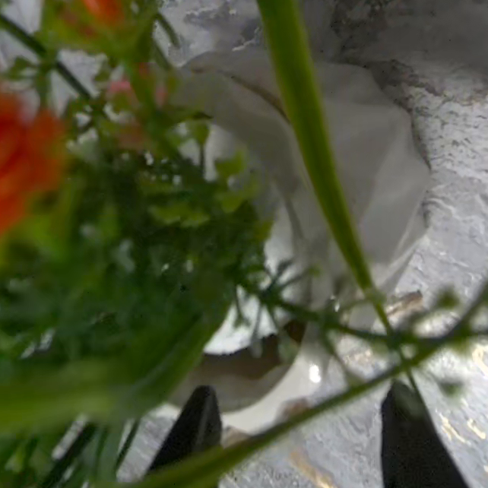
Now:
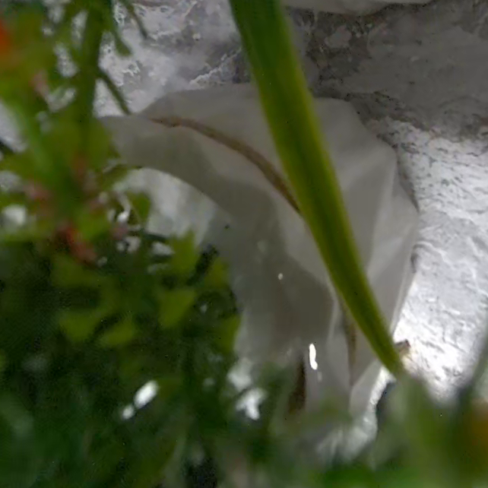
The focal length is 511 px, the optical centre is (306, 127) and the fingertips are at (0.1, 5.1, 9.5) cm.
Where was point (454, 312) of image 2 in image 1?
[463, 265]
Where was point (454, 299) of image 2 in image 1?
[463, 253]
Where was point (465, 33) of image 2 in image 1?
[475, 4]
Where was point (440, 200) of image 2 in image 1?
[451, 160]
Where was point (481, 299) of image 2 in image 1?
out of view
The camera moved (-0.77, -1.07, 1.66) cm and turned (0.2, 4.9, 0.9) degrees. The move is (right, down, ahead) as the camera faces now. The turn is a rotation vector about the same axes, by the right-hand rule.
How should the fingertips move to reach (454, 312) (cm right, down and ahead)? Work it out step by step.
In image 1: (463, 265)
Lens distortion: small
With the camera's turn undone = (463, 265) rotated by (-0.2, -4.9, -0.9) degrees = (419, 262)
Shift in y = 262 - 312 = -50 px
Pixels from centre = 262 - 127 = 135 px
Depth = (focal length * move down - pixels from centre * move ahead) / shift = (511 * (-1.07) - 135 * 1.66) / (-50) = (-546.77 - 224.1) / (-50) = -770.87 / (-50) = 15.4 cm
Right of the camera ~ 4.5 cm
Down from the camera ~ 5.2 cm
From the fingertips = (right, down, depth) - fingertips = (4.5, 5.2, 15.4) - (0.1, 5.1, 9.5) = (4.4, 0.1, 5.9) cm
Between the fingers? no
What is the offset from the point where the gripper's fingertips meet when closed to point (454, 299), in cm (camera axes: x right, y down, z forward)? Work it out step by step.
In image 1: (463, 253)
Lens distortion: small
With the camera's turn undone = (463, 253) rotated by (-0.2, -4.9, -0.9) degrees = (418, 250)
Shift in y = 250 - 299 = -49 px
Pixels from centre = 250 - 127 = 123 px
Depth = (focal length * move down - pixels from centre * move ahead) / shift = (511 * (-1.07) - 123 * 1.66) / (-49) = (-546.77 - 204.18) / (-49) = -750.95 / (-49) = 15.3 cm
Right of the camera ~ 4.5 cm
Down from the camera ~ 4.8 cm
From the fingertips = (right, down, depth) - fingertips = (4.5, 4.8, 15.3) - (0.1, 5.1, 9.5) = (4.4, -0.3, 5.8) cm
Between the fingers? no
